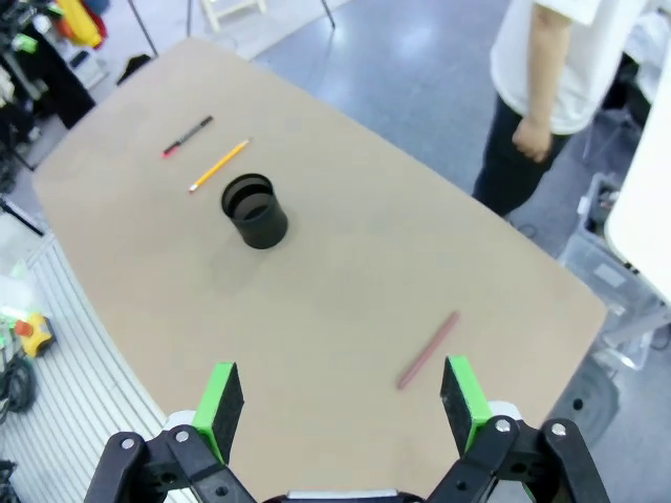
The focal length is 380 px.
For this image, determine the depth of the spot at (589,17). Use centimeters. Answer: 42.5cm.
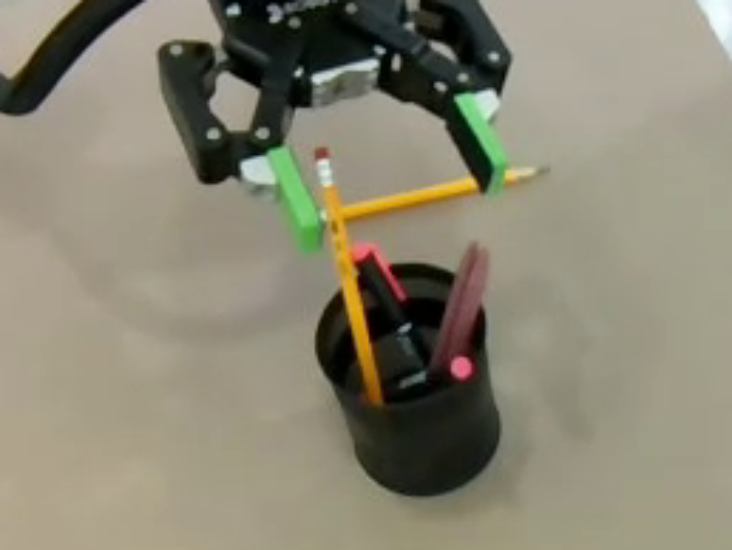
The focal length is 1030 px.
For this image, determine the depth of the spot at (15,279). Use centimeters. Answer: 69.5cm.
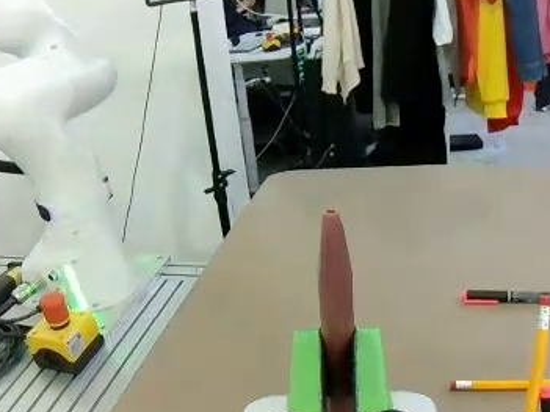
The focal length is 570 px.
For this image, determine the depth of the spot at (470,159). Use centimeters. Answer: 314.0cm.
